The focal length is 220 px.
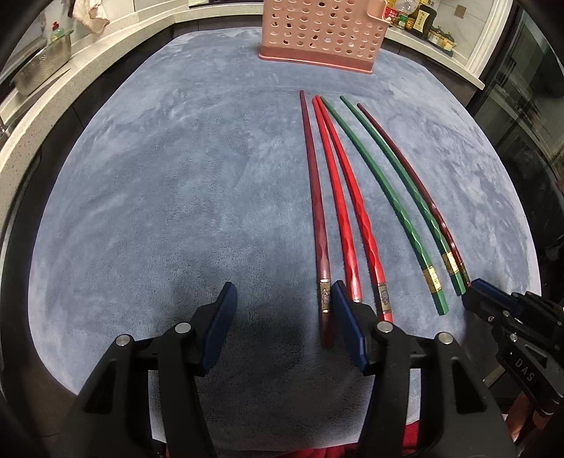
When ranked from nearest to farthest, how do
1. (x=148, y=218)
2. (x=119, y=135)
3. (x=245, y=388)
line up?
(x=245, y=388), (x=148, y=218), (x=119, y=135)

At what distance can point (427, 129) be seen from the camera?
8.54 inches

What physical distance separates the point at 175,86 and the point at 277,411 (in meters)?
0.331

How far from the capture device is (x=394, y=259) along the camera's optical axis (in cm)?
13.7

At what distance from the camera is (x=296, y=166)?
161mm

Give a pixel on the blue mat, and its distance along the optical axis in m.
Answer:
(158, 175), 0.147 m

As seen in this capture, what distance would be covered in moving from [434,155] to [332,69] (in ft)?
0.633

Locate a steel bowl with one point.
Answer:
[42,70]

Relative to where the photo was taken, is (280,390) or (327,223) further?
(327,223)

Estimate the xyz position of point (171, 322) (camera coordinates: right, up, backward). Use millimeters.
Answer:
(-65, -56, -108)

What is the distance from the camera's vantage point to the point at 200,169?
5.99 inches

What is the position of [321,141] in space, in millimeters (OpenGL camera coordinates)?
(34, 76, -176)

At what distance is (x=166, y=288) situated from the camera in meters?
0.116

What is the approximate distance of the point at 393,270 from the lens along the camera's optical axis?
133 mm

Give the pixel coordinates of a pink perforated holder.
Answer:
[319, 35]

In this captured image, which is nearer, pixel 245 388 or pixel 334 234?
pixel 245 388

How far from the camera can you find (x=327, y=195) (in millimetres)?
153

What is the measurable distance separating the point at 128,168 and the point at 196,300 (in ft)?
0.425

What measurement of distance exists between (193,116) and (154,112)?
0.055 m

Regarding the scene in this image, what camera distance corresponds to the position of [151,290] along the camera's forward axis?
11.4 centimetres
